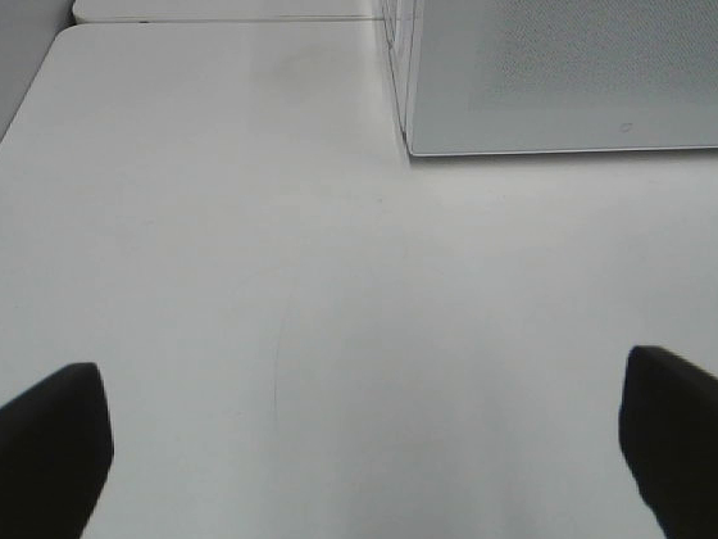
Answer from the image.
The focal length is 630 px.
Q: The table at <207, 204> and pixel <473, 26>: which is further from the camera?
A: The table at <207, 204>.
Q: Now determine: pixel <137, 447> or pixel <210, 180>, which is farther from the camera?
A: Pixel <210, 180>.
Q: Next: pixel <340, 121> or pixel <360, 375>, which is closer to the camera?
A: Pixel <360, 375>.
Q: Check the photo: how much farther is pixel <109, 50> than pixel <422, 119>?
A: Roughly 6.4 in.
